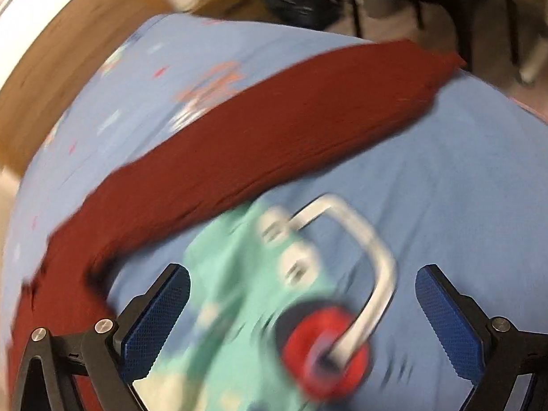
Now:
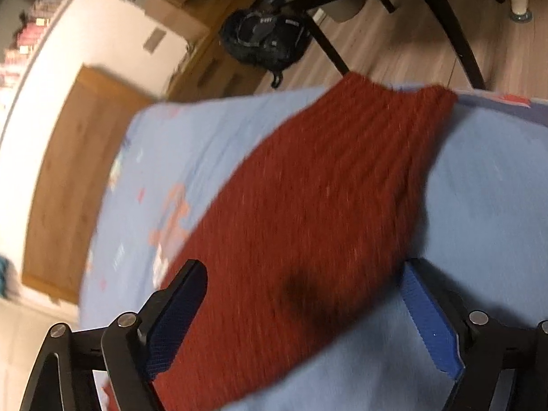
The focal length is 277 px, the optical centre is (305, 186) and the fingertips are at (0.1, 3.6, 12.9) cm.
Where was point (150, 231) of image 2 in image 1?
[176, 91]
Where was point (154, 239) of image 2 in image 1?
[181, 97]
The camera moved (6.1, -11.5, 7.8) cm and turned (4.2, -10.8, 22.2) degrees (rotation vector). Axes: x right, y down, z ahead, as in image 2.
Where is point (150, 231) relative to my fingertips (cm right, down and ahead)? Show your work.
Match in image 1: (176, 91)
Lens distortion: too large to triangulate
Estimated depth ≈ 30.7 cm
Right of the camera ≈ -19.7 cm
Down from the camera ≈ 5.6 cm
Offset = (right, down, depth) − fingertips = (-19.7, 5.6, 30.7) − (0.1, 3.6, 12.9) = (-19.8, 2.0, 17.8) cm
Between the fingers? no
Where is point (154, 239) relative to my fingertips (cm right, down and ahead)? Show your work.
Match in image 1: (181, 97)
Lens distortion: too large to triangulate
Estimated depth ≈ 28.5 cm
Right of the camera ≈ -17.8 cm
Down from the camera ≈ 6.2 cm
Offset = (right, down, depth) − fingertips = (-17.8, 6.2, 28.5) − (0.1, 3.6, 12.9) = (-17.9, 2.6, 15.6) cm
Between the fingers? no
